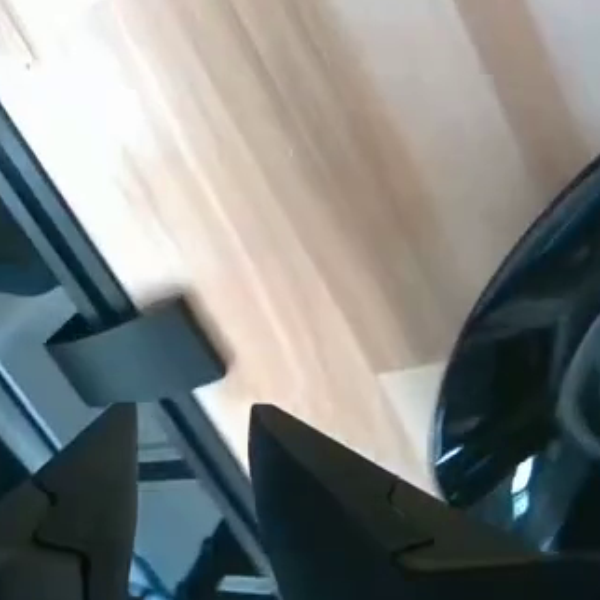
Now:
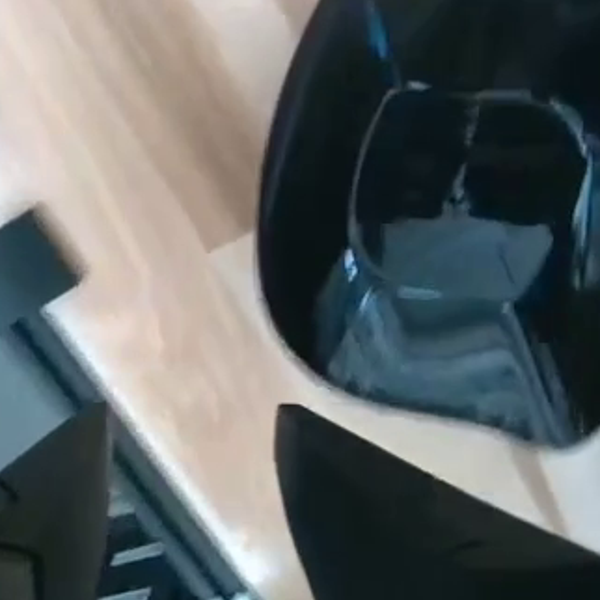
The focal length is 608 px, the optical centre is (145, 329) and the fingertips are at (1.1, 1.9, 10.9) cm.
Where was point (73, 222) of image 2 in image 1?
[222, 312]
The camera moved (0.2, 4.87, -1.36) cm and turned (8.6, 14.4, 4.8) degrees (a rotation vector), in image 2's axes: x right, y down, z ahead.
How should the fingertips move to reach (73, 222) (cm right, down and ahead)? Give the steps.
In image 1: (222, 312)
Lens distortion: small
With the camera's turn undone = (222, 312) rotated by (-8.6, -14.4, -4.8) degrees = (70, 404)
Shift in y = 404 - 222 = 182 px
Pixels from centre = 404 - 329 = 75 px
Depth = (focal length × move down - pixels from centre × move ahead) / shift = (608 × 4.87 - 75 × (-1.36)) / 182 = (2960.96 - (-102)) / 182 = 3062.96 / 182 = 16.8 cm
Right of the camera = (x - centre x) × depth / focal length = (73 - 145) × 16.8 / 608 = -2.0 cm
Down from the camera = (y - centre y) × depth / focal length = (222 - 329) × 16.8 / 608 = -3.0 cm
From the fingertips = (right, down, depth) - fingertips = (-2.0, -3.0, 16.8) - (1.1, 1.9, 10.9) = (-3.1, -4.9, 5.9) cm
Would the fingertips close on that exact spot? no
